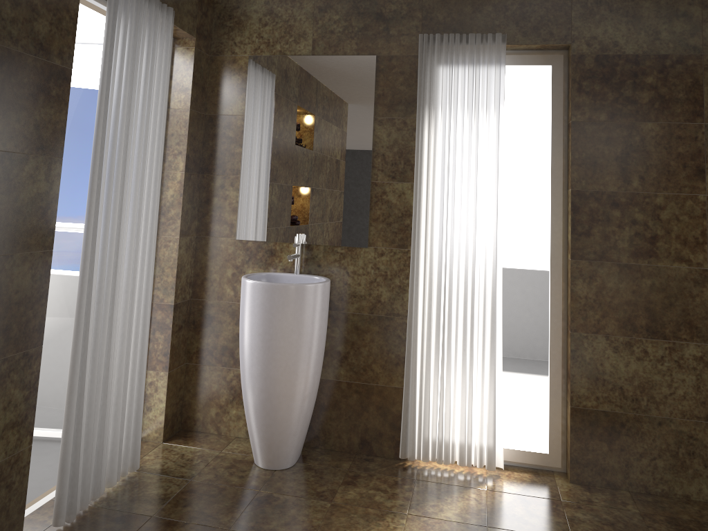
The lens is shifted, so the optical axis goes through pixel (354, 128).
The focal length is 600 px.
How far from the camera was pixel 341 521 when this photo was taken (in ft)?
8.09

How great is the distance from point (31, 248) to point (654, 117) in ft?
9.49

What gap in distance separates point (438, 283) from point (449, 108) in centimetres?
93

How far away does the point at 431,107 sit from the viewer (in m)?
3.28

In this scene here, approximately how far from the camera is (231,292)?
11.1 ft

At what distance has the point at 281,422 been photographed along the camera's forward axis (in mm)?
2868

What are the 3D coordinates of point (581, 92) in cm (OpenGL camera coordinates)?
(120, 19, -314)

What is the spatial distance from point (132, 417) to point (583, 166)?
8.29 ft

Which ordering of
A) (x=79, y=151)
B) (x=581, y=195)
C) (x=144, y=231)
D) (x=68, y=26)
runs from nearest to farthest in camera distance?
(x=68, y=26) → (x=144, y=231) → (x=581, y=195) → (x=79, y=151)

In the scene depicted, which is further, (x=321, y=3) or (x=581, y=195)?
(x=321, y=3)

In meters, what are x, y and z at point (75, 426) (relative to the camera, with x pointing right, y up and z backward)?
(-1.11, -1.19, -2.38)

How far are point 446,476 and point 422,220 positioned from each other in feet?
4.09

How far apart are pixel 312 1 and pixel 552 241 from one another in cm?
191

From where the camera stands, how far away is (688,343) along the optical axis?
2.89m

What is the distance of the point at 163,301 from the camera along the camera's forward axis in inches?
128

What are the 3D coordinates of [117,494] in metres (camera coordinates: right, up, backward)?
(-1.03, -1.59, -2.60)

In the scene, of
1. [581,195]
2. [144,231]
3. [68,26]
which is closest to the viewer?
[68,26]

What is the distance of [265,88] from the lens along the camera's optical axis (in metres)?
3.50

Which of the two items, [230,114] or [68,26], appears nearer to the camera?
[68,26]

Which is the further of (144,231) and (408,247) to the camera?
(408,247)

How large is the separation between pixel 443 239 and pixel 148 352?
5.59 ft

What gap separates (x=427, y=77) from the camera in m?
3.31

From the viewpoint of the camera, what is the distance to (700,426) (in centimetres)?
283
